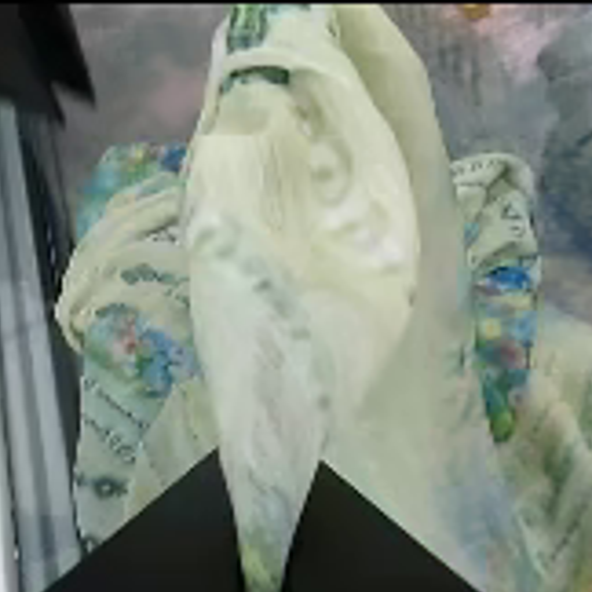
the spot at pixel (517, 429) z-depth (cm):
47.1
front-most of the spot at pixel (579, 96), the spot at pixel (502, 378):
spot at pixel (502, 378)
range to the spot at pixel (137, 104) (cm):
76.5
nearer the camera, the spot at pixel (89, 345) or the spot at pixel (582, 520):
spot at pixel (582, 520)
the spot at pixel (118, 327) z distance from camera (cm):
54.0
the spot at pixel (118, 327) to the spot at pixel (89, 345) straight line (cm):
2.3
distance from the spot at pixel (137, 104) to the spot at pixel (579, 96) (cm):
37.5
